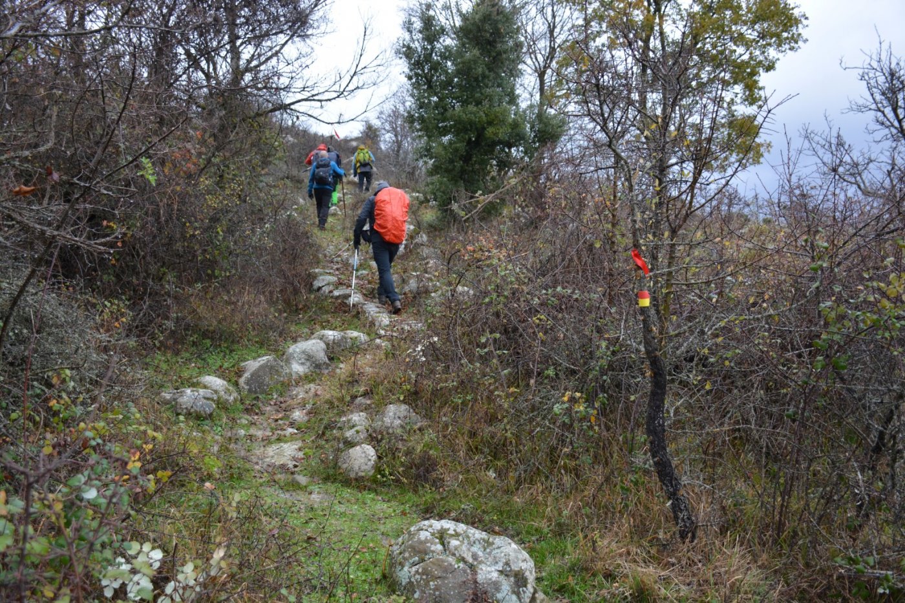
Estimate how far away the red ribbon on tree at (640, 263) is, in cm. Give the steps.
Edge pixels: (631, 249), (648, 274)
Physical size ≈ 20.1 cm
Size in the image = √((648 − 631)² + (274 − 249)²) = 30 px
Focal length ≈ 600 px
Depth = focal length × physical size ÷ size in the image = 600 × 20.1 ÷ 30 = 402.0 cm
